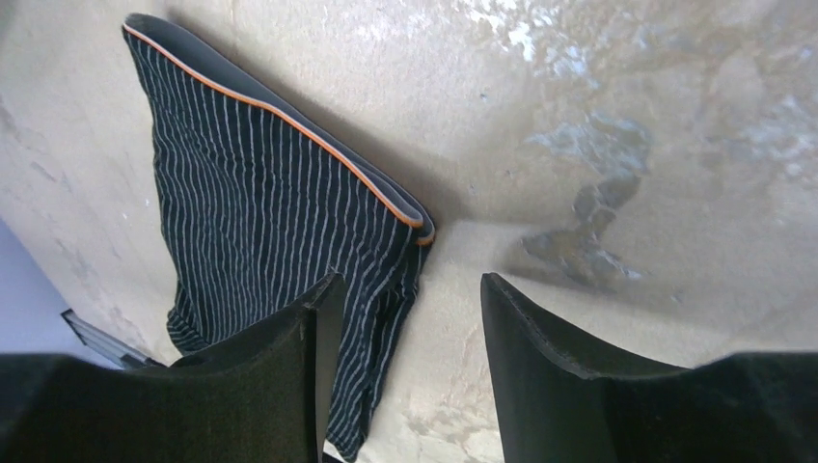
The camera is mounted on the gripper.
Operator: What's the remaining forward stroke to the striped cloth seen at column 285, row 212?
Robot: 1.8 in
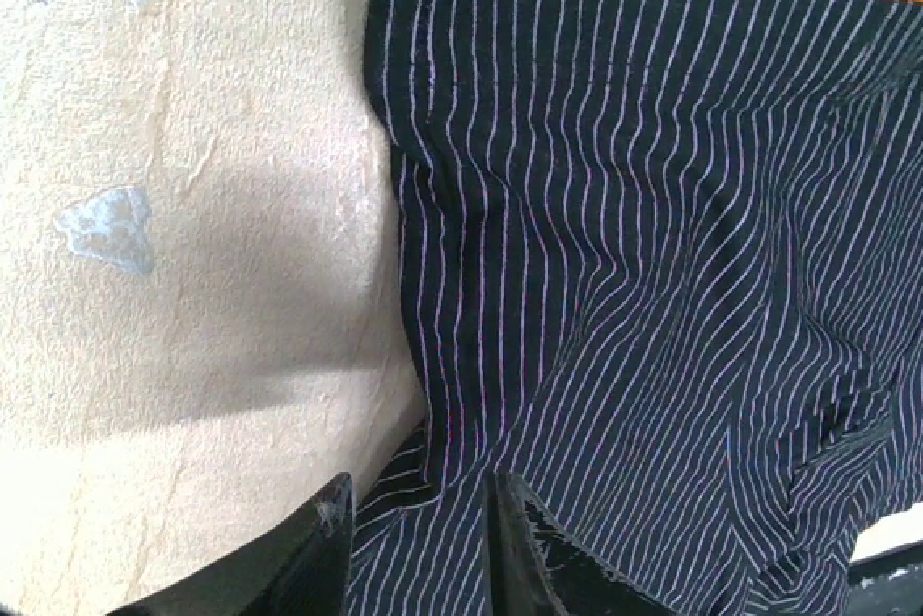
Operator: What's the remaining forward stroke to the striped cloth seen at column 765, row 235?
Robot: 2.9 in
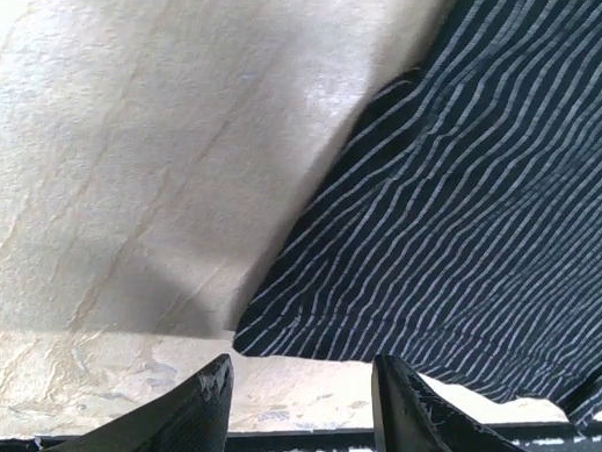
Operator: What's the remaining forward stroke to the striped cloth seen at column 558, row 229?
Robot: 1.6 in
